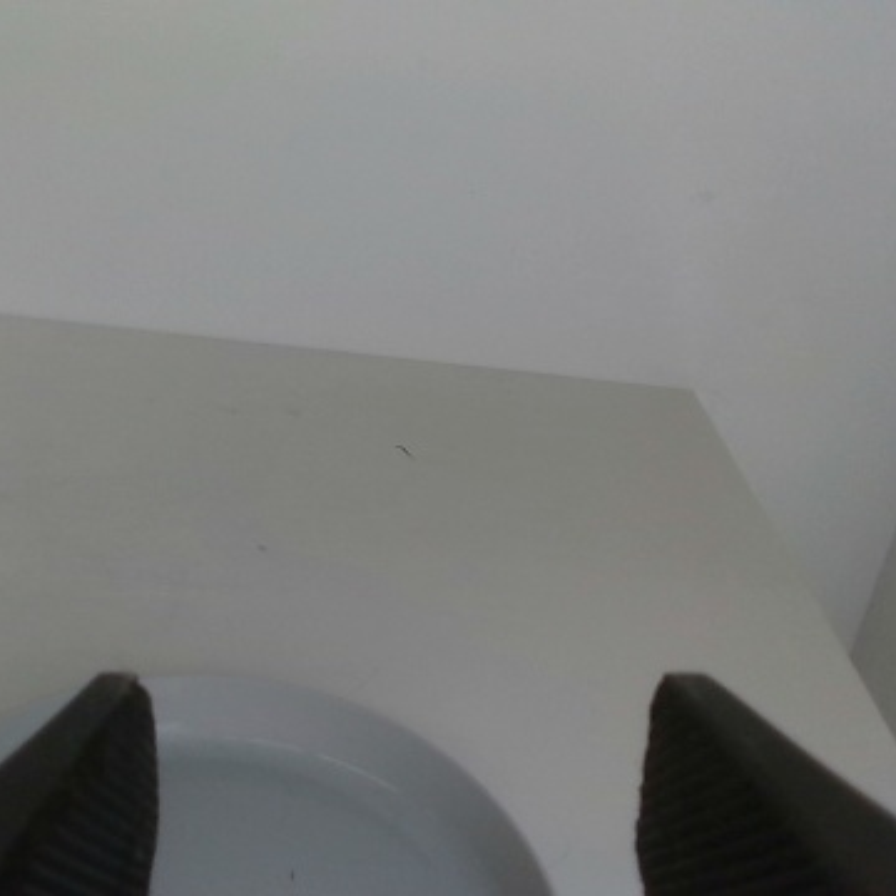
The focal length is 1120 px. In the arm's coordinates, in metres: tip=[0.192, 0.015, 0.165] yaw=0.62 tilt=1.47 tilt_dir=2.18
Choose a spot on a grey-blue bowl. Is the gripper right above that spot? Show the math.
Grey-blue bowl: pixel (225, 795)
Spot straight below the gripper: below the picture
Gap right in the picture: about -0.027 m
Gap up in the picture: about 0.158 m
Picture right, in the arm's axes = (cos(yaw), sin(yaw)) = (cos(0.62), sin(0.62)) = (0.814, 0.581)
Picture up, in the arm's axes = (-sin(yaw), cos(yaw)) = (-0.581, 0.814)
Move = gap right * picture right + gap up * picture up = -0.027 * (0.814, 0.581) + 0.158 * (-0.581, 0.814) = (-0.114, 0.113) m
Goal = tip + move = (0.192, 0.015) + (-0.114, 0.113) = (0.078, 0.128) m
Distance to move = sqrt((-0.114)^2 + 0.113^2) = 0.161 m
Lined up (within 0.02 m)? 0.161 >= 0.02, so no
